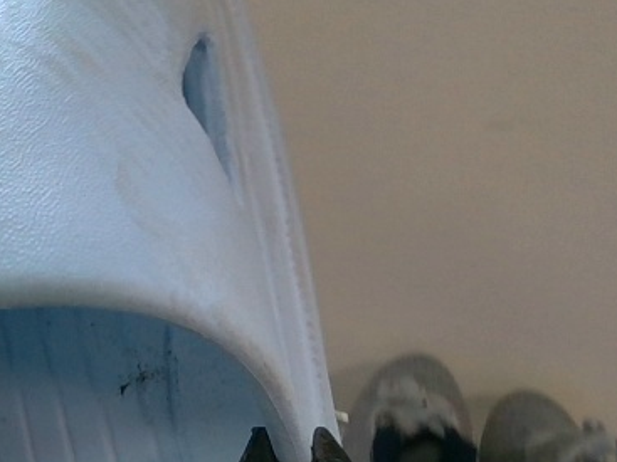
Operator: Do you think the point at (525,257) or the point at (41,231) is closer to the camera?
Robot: The point at (41,231).
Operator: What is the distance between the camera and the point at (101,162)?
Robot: 80 mm.
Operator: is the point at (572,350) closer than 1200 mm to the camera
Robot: Yes.
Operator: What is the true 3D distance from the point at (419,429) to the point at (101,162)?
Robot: 356 mm.
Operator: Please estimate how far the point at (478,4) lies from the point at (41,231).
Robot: 397 mm.
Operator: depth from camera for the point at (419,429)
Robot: 400 mm.
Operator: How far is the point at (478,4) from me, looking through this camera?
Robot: 422 mm.
